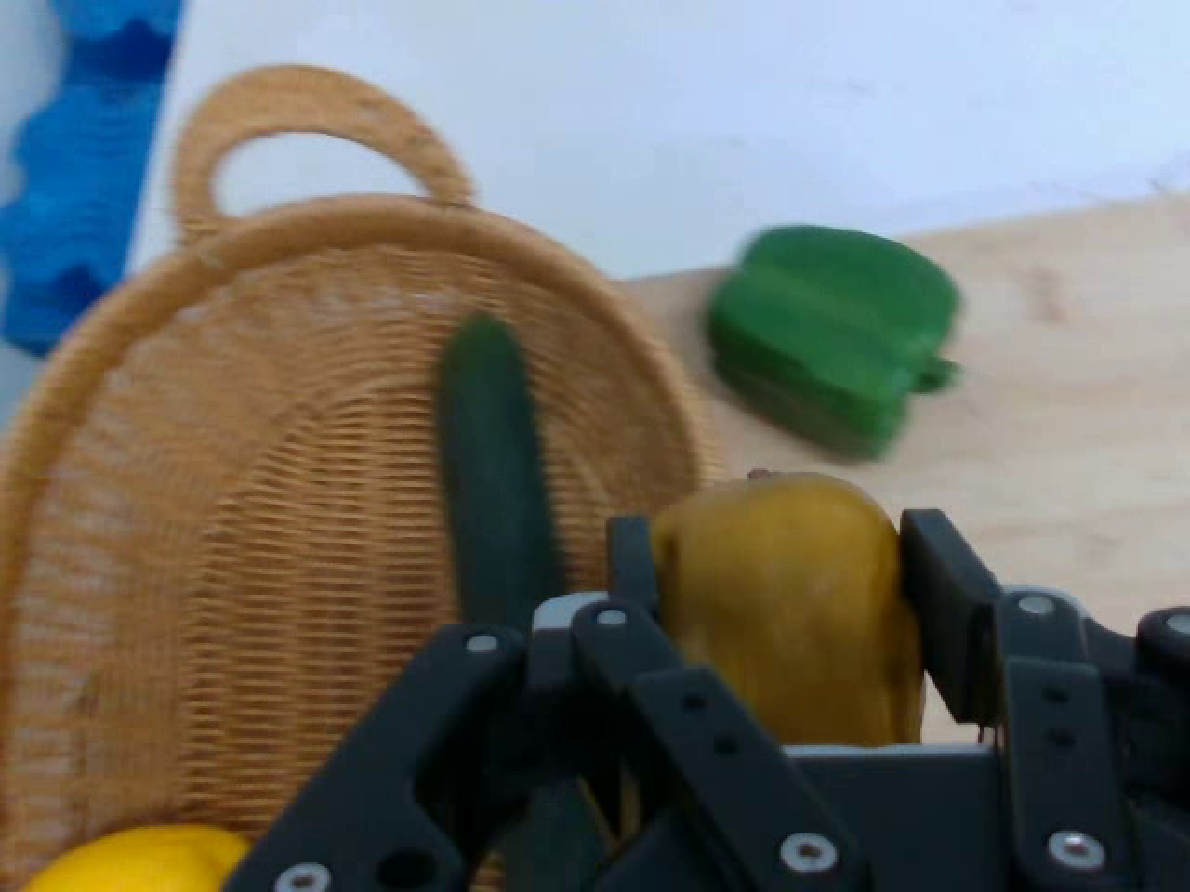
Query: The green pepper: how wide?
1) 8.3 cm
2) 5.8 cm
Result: 1) 8.3 cm
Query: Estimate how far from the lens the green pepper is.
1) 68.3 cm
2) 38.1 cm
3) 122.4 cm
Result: 2) 38.1 cm
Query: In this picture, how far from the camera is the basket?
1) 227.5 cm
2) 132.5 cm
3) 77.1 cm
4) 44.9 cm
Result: 4) 44.9 cm
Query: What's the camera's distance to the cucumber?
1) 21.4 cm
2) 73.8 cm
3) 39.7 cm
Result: 3) 39.7 cm
